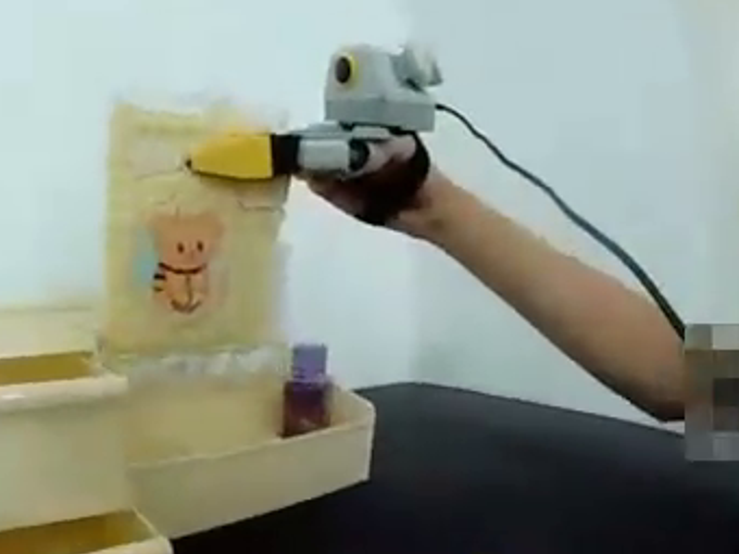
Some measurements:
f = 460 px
depth to the black table located at (603, 492) = 13.0 inches
estimated 3D distance, the purple bottle located at (305, 389) to the black table located at (603, 492) = 10.7 inches
depth of the purple bottle located at (305, 389) = 13.3 inches
